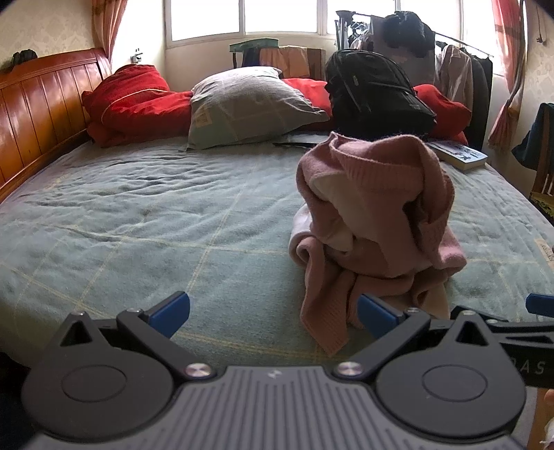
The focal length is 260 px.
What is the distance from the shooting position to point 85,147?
3.150 ft

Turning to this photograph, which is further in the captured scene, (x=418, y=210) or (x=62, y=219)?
(x=62, y=219)

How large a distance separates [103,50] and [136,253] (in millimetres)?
1649

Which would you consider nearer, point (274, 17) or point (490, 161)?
point (490, 161)

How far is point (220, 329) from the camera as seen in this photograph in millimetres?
260

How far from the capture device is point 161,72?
6.712 ft

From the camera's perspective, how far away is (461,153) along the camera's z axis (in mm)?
713

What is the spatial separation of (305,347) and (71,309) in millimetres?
309

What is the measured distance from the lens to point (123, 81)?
89.3 cm

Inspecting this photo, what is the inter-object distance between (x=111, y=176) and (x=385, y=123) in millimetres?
807

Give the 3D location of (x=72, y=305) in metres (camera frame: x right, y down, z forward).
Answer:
(-0.279, 0.098, 0.265)

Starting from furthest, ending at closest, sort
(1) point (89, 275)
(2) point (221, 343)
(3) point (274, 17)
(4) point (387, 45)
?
(3) point (274, 17), (4) point (387, 45), (1) point (89, 275), (2) point (221, 343)

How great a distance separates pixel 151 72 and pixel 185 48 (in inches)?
57.46

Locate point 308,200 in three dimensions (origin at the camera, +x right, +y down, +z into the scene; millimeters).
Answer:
(35, -35, 272)

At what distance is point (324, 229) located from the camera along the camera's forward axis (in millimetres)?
272

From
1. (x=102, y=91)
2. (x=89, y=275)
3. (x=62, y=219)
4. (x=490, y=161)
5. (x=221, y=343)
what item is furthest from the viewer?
(x=490, y=161)

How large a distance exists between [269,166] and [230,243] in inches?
11.86

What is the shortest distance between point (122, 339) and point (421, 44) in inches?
84.92

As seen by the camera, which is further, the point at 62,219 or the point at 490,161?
the point at 490,161

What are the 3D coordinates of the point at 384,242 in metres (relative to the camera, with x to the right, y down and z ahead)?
(0.096, 0.008, 0.213)

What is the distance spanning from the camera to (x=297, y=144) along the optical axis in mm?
727

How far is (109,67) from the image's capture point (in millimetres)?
1157

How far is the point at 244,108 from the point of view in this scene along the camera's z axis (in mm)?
743
